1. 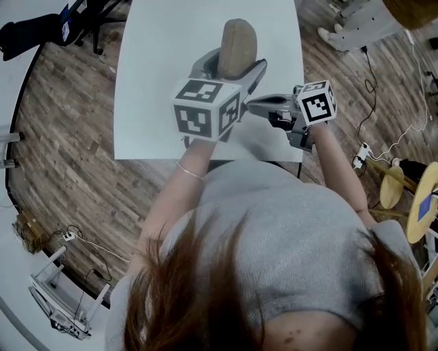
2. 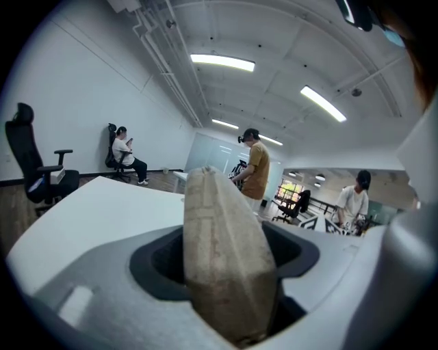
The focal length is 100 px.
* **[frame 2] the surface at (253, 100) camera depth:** 10.6 ft.
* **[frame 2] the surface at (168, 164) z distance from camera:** 13.1 ft.
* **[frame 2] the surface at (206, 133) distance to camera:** 16.7 ft.
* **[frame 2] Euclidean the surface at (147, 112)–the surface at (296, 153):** 20.7 ft.
